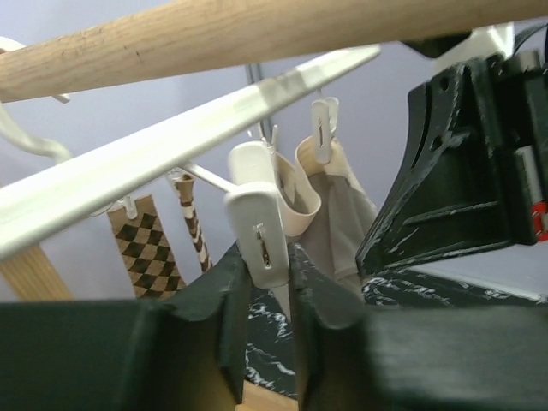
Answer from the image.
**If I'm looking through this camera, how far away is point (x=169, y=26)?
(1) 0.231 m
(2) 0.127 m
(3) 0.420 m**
2

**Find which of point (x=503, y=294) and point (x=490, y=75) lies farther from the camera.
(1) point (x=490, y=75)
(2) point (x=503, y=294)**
2

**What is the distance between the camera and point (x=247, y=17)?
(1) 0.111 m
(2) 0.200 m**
1

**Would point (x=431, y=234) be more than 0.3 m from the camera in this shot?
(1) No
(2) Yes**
1

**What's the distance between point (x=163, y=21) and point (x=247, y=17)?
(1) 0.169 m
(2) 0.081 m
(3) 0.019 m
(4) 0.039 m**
4

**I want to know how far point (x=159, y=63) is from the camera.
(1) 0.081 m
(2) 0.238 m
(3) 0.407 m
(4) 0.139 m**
4

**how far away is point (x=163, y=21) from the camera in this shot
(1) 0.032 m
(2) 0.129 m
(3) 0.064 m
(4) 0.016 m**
2

